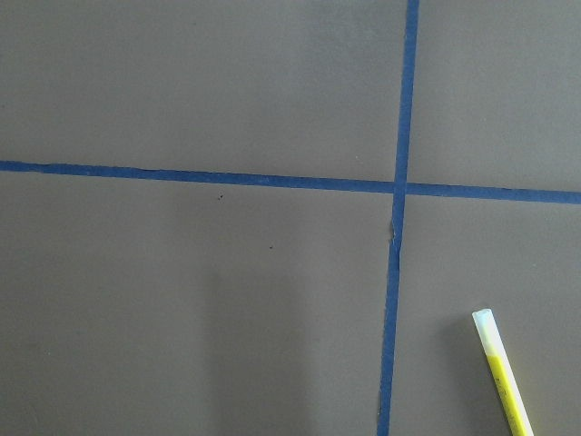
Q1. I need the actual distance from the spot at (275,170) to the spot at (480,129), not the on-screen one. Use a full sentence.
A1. The distance of the spot at (275,170) from the spot at (480,129) is about 18.0 cm.

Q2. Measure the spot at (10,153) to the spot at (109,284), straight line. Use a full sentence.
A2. From the spot at (10,153) to the spot at (109,284) it is 16.0 cm.

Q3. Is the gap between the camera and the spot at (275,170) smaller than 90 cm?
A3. Yes.

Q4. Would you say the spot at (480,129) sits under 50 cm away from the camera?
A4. Yes.

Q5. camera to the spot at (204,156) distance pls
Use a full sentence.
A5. The camera is separated from the spot at (204,156) by 38.4 cm.

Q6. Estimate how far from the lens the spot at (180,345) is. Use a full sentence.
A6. The distance from the camera to the spot at (180,345) is 38.5 cm.

